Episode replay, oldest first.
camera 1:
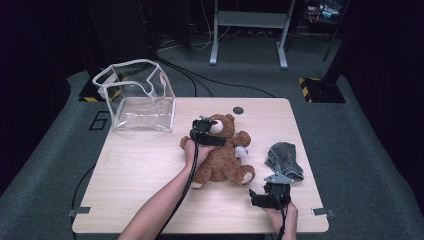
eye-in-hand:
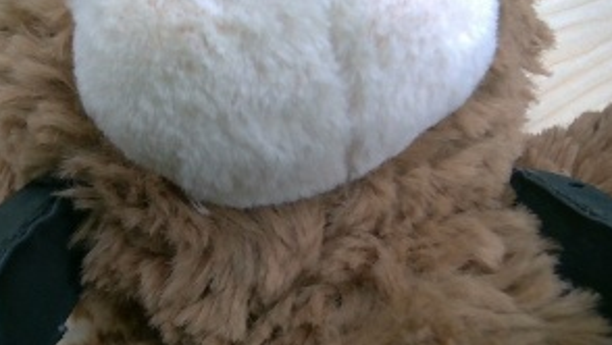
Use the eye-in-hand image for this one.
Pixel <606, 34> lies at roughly 26.3 cm from the camera.
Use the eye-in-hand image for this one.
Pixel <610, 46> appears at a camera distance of 25.9 cm.
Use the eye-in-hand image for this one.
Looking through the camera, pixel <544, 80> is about 23.2 cm away.
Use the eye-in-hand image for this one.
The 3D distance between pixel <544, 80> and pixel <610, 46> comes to 6.0 cm.
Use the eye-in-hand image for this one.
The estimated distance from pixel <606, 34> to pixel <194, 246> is 27.6 cm.
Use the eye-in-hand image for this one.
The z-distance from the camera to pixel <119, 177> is 7.6 cm.
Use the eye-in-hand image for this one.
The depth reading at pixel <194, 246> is 7.6 cm.
